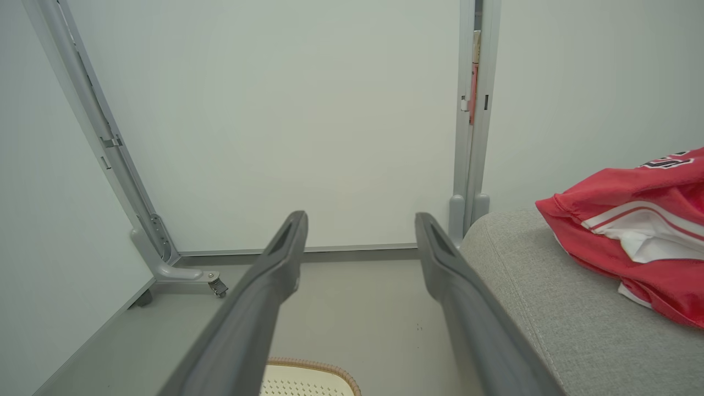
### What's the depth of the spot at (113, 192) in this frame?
70.5 centimetres

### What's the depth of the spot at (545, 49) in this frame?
58.3 centimetres

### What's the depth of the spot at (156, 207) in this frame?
86.8 centimetres

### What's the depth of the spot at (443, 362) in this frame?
57.0 centimetres

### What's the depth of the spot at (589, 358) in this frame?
22.7 centimetres

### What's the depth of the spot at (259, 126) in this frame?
72.2 centimetres

